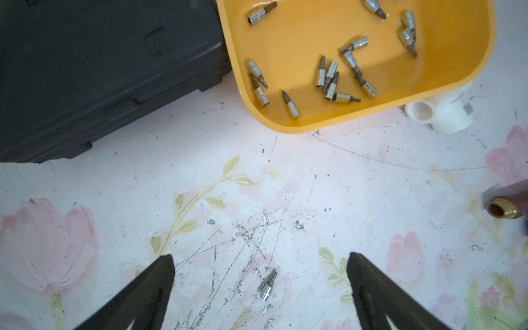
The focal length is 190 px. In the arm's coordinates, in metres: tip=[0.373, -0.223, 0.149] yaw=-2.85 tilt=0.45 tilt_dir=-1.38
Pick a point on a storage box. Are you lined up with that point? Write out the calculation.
Storage box: at (328, 121)
Spot straight below the gripper: (255, 202)
Error right in the picture: about 0.063 m
Error up in the picture: about 0.082 m
Picture right, in the arm's axes = (cos(yaw), sin(yaw)) = (cos(-2.85), sin(-2.85)) = (-0.958, -0.287)
Picture up, in the arm's axes = (-sin(yaw), cos(yaw)) = (0.287, -0.958)
Move = error right * picture right + error up * picture up = 0.063 * (-0.958, -0.287) + 0.082 * (0.287, -0.958) = (-0.037, -0.097) m
Target = tip + move = (0.373, -0.223) + (-0.037, -0.097) = (0.336, -0.320) m
Distance to move = sqrt((-0.037)^2 + (-0.097)^2) = 0.104 m
Lined up (within 0.02 m)? 0.104 >= 0.02, so no
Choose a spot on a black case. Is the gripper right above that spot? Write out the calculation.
Black case: at (99, 72)
Spot straight below the gripper: (255, 202)
Error right in the picture: about -0.129 m
Error up in the picture: about 0.118 m
Picture right, in the arm's axes = (cos(yaw), sin(yaw)) = (cos(-2.85), sin(-2.85)) = (-0.958, -0.287)
Picture up, in the arm's axes = (-sin(yaw), cos(yaw)) = (0.287, -0.958)
Move = error right * picture right + error up * picture up = -0.129 * (-0.958, -0.287) + 0.118 * (0.287, -0.958) = (0.157, -0.076) m
Target = tip + move = (0.373, -0.223) + (0.157, -0.076) = (0.530, -0.299) m
Distance to move = sqrt(0.157^2 + (-0.076)^2) = 0.174 m
Lined up (within 0.02 m)? 0.174 >= 0.02, so no
